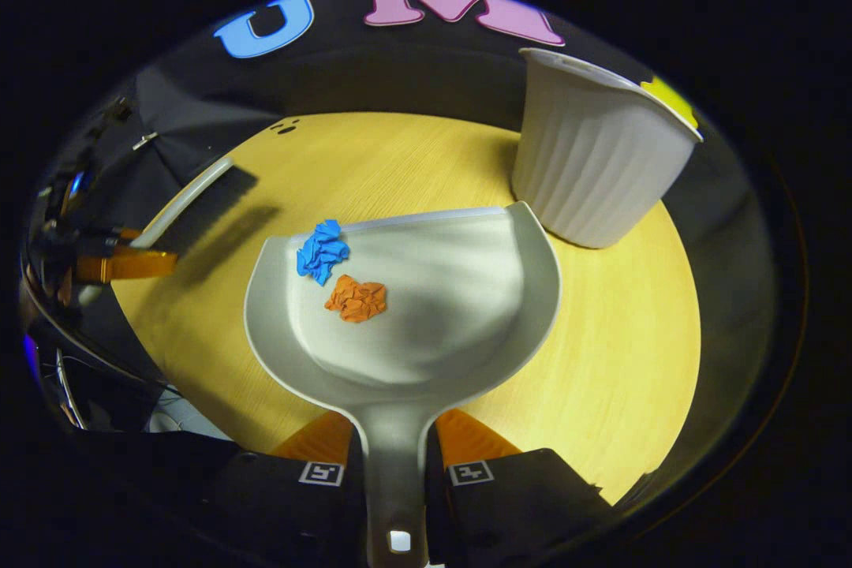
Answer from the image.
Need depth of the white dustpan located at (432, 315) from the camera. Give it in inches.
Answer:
6.4 in or so.
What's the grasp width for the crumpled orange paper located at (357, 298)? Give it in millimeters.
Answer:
Somewhere near 42 mm.
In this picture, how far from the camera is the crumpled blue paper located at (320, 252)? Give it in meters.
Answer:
0.190 m.
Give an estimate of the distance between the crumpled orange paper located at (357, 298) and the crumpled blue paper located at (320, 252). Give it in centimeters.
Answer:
Roughly 5.4 cm.
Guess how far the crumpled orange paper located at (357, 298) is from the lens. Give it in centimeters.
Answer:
About 17.6 cm from the camera.
